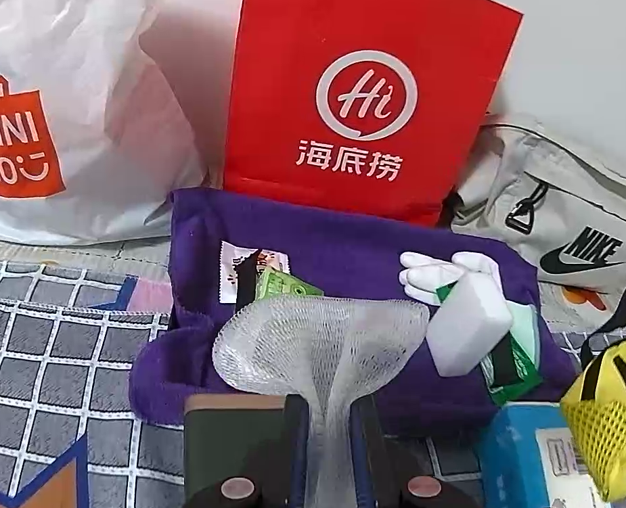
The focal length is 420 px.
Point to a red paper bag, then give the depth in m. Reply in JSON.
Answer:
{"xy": [361, 97], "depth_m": 0.332}

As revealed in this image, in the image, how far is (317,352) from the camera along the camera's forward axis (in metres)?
0.124

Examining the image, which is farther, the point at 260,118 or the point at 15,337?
the point at 260,118

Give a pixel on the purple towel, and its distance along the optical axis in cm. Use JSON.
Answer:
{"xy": [333, 252], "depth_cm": 40.0}

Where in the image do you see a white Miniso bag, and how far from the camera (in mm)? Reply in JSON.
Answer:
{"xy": [57, 56], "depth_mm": 210}

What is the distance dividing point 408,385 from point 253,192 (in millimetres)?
228

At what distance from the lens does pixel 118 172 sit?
291 millimetres

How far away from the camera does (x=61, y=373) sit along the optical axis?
0.842 feet

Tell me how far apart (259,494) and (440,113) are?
34.5 cm

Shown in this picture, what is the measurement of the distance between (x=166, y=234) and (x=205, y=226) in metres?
0.045

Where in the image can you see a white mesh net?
(321, 340)

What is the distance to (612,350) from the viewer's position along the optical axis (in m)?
0.161

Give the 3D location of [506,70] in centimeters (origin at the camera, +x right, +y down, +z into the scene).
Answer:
(22.8, -22.8, 42.9)

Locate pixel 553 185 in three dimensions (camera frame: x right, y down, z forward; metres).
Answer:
(0.258, -0.080, 0.392)

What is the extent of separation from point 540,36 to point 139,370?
532mm

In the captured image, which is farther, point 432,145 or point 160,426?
point 432,145

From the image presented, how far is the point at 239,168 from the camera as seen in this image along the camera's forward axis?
15.16 inches

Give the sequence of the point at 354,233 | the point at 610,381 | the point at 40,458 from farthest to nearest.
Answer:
the point at 354,233 → the point at 40,458 → the point at 610,381

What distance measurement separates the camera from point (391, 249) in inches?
16.30

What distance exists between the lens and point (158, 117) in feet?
1.002

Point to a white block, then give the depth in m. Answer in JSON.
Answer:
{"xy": [469, 329], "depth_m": 0.295}

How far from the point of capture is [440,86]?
0.326 metres
